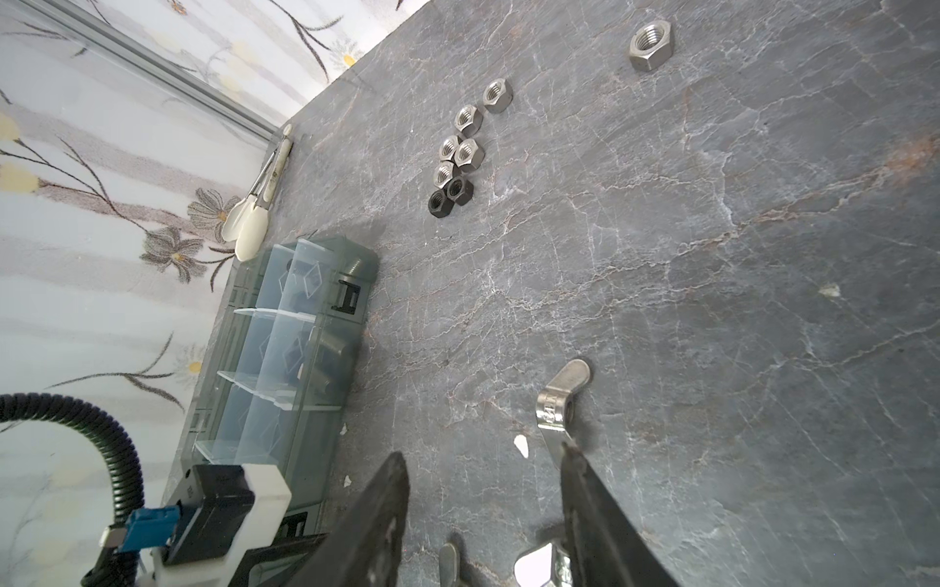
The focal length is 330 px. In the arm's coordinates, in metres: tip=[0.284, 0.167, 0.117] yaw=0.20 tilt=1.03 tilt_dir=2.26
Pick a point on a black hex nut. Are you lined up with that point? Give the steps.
Black hex nut: pixel (438, 204)
Spot straight below the gripper: (607, 450)
Error right in the image ≈ -0.120 m
Error up in the image ≈ 0.189 m
Image right, in the arm's axes = (cos(yaw), sin(yaw)) = (cos(0.20), sin(0.20)) = (0.980, 0.199)
Image up, in the arm's axes = (-sin(yaw), cos(yaw)) = (-0.199, 0.980)
Move = error right × image right + error up × image up = -0.120 × (0.980, 0.199) + 0.189 × (-0.199, 0.980) = (-0.155, 0.161) m
Goal = tip + move = (0.284, 0.167) + (-0.155, 0.161) = (0.129, 0.328) m
Distance to move = √((-0.155)² + 0.161²) = 0.223 m
Lined up (within 0.02 m)? 0.223 ≥ 0.02, so no
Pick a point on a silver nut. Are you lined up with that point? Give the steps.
Silver nut: pixel (651, 45)
Spot straight below the gripper: (607, 450)
Error right in the image ≈ 0.066 m
Error up in the image ≈ 0.222 m
Image right, in the arm's axes = (cos(yaw), sin(yaw)) = (cos(0.20), sin(0.20)) = (0.980, 0.199)
Image up, in the arm's axes = (-sin(yaw), cos(yaw)) = (-0.199, 0.980)
Move = error right × image right + error up × image up = 0.066 × (0.980, 0.199) + 0.222 × (-0.199, 0.980) = (0.021, 0.231) m
Goal = tip + move = (0.284, 0.167) + (0.021, 0.231) = (0.305, 0.398) m
Distance to move = √(0.021² + 0.231²) = 0.232 m
Lined up (within 0.02 m)? 0.232 ≥ 0.02, so no
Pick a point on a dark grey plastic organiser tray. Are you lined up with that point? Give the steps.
Dark grey plastic organiser tray: pixel (285, 349)
Spot straight below the gripper: (607, 450)
Error right in the image ≈ -0.281 m
Error up in the image ≈ 0.079 m
Image right, in the arm's axes = (cos(yaw), sin(yaw)) = (cos(0.20), sin(0.20)) = (0.980, 0.199)
Image up, in the arm's axes = (-sin(yaw), cos(yaw)) = (-0.199, 0.980)
Move = error right × image right + error up × image up = -0.281 × (0.980, 0.199) + 0.079 × (-0.199, 0.980) = (-0.291, 0.022) m
Goal = tip + move = (0.284, 0.167) + (-0.291, 0.022) = (-0.007, 0.189) m
Distance to move = √((-0.291)² + 0.022²) = 0.292 m
Lined up (within 0.02 m)? 0.292 ≥ 0.02, so no
